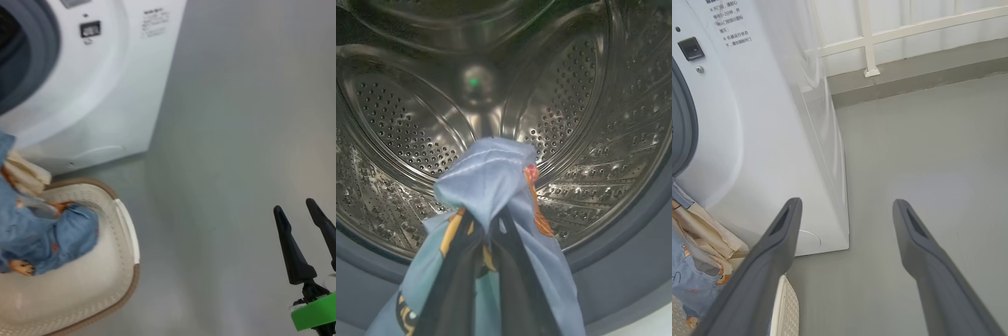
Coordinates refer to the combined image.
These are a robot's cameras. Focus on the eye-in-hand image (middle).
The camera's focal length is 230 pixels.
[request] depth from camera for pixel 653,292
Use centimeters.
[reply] 16
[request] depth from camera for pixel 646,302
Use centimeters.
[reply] 16
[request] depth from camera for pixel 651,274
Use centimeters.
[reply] 17
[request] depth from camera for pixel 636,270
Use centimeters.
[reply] 18
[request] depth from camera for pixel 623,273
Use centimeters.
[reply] 18
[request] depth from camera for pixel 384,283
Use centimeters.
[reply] 19
